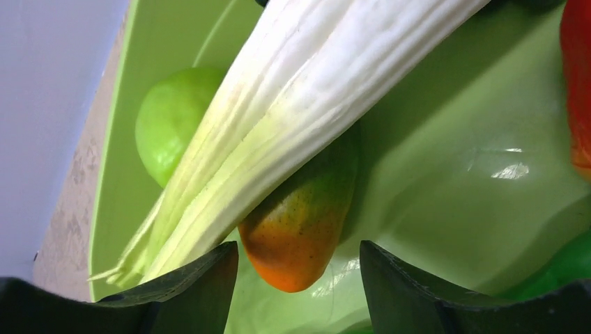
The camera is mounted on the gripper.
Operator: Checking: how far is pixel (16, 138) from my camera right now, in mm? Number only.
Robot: 464
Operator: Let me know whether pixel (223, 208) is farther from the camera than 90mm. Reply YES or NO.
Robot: YES
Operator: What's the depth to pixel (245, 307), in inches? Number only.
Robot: 8.9
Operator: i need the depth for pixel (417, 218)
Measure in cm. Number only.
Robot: 14.8
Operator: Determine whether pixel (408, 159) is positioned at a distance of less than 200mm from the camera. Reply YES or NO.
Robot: YES
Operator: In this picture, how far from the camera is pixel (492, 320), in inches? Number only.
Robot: 1.8
